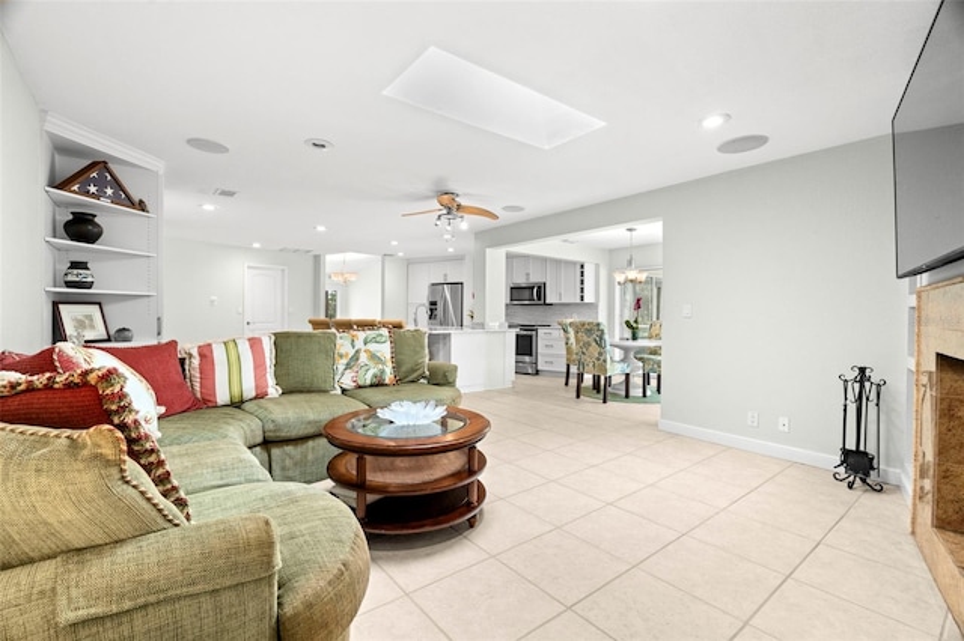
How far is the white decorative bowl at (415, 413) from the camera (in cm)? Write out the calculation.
Edges: (376, 413), (447, 413)
Physical size ≈ 36.6 cm
Size in the image = 447 - 376 = 71 px
Focal length ≈ 440 px
Distance = focal length * physical size / size in the image = 440 * 36.6 / 71 = 226.8 cm
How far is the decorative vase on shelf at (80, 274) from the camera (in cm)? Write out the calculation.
Edges: (62, 276), (94, 276)
Physical size ≈ 21.7 cm
Size in the image = 94 - 62 = 32 px
Distance = focal length * physical size / size in the image = 440 * 21.7 / 32 = 298.4 cm
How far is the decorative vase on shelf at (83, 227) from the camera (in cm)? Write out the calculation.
Edges: (62, 228), (103, 229)
Physical size ≈ 28.1 cm
Size in the image = sqrt((103 - 62)^2 + (229 - 228)^2) = 41 px
Distance = focal length * physical size / size in the image = 440 * 28.1 / 41 = 301.6 cm
